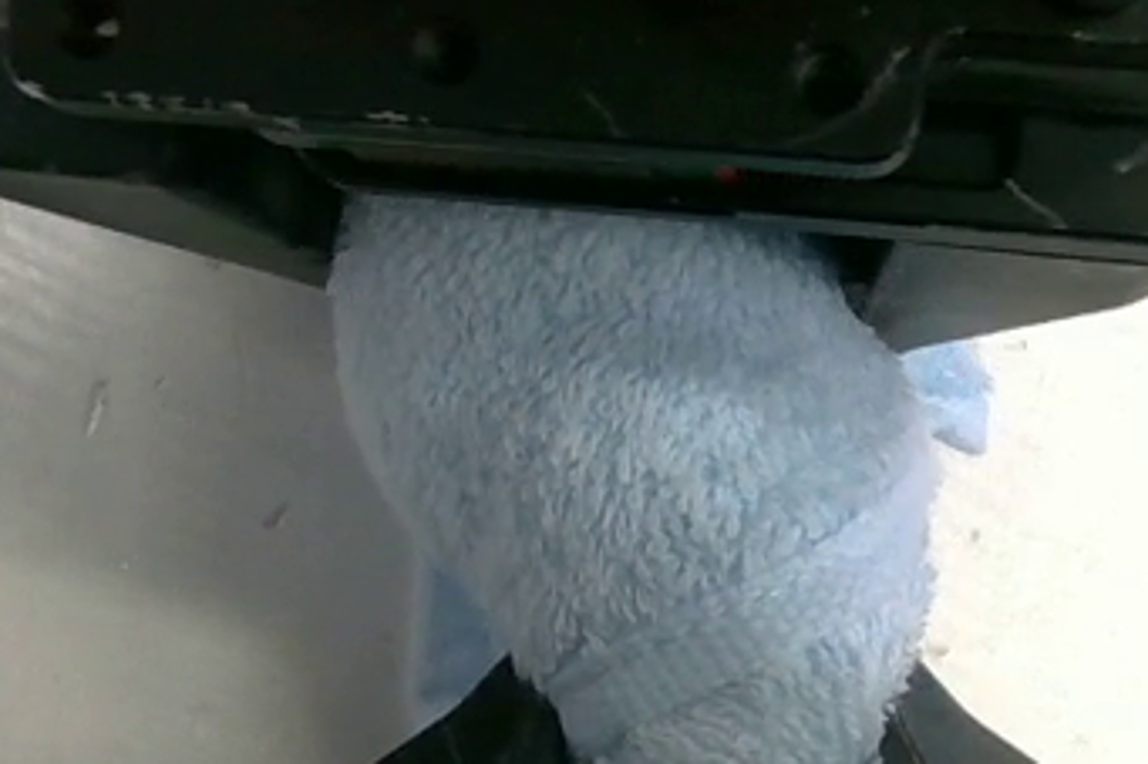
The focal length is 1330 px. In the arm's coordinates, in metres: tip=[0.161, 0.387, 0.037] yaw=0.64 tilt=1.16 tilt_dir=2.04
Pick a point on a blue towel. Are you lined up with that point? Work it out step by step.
Blue towel: at (654, 459)
Going straight down, the gripper lands at: (718, 641)
Offset right in the picture: about -0.024 m
Offset up in the picture: about 0.007 m
Picture right, in the arm's axes = (cos(yaw), sin(yaw)) = (cos(0.64), sin(0.64)) = (0.802, 0.597)
Picture up, in the arm's axes = (-sin(yaw), cos(yaw)) = (-0.597, 0.802)
Move = offset right * picture right + offset up * picture up = -0.024 * (0.802, 0.597) + 0.007 * (-0.597, 0.802) = (-0.023, -0.009) m
Goal = tip + move = (0.161, 0.387) + (-0.023, -0.009) = (0.138, 0.378) m
Distance to move = sqrt((-0.023)^2 + (-0.009)^2) = 0.025 m
Lined up (within 0.02 m)? 0.025 >= 0.02, so no
